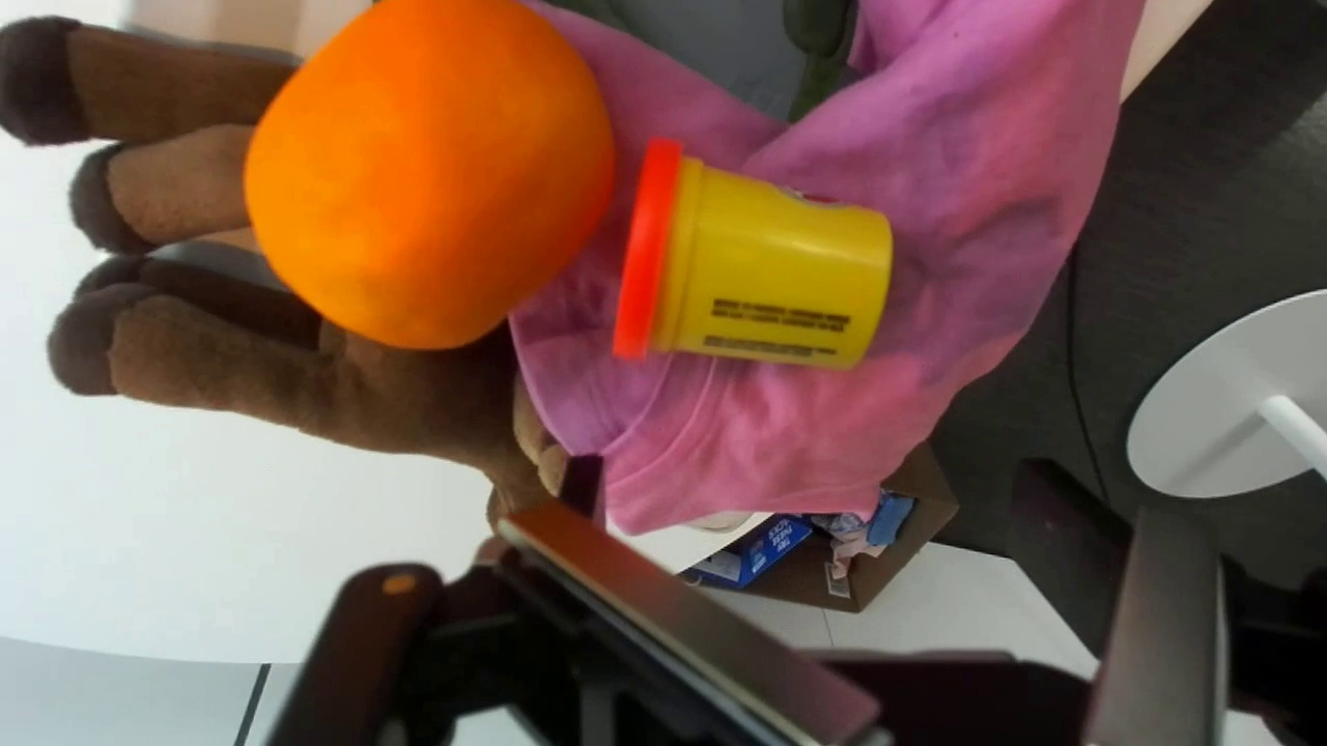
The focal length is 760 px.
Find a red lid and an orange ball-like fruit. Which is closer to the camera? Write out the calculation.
Red lid: at (647, 256), depth ≈ 15.4 cm
Orange ball-like fruit: at (431, 176), depth ≈ 12.7 cm
Comparison: 12.7 < 15.4
Closer to the camera: orange ball-like fruit
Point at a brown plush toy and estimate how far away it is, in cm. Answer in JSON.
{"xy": [416, 398], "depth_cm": 22.6}
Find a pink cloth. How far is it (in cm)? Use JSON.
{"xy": [767, 436], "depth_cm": 21.2}
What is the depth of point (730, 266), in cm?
16.0
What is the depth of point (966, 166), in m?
0.178
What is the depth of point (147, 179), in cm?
19.7
